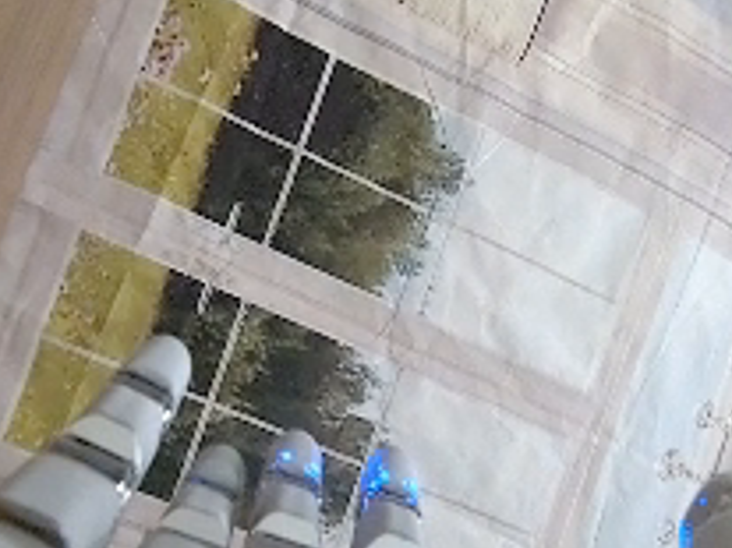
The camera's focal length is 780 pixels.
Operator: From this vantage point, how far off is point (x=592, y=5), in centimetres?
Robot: 69.0 cm
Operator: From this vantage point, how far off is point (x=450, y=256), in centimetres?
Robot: 64.0 cm
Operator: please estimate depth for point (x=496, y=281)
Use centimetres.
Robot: 64.5 cm
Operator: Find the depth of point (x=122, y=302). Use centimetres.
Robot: 58.2 cm
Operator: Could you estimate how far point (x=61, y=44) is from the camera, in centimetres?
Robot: 56.8 cm
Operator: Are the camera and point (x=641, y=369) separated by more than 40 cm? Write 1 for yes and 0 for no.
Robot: 1
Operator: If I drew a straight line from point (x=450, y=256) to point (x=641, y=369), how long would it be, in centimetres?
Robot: 19.0 cm
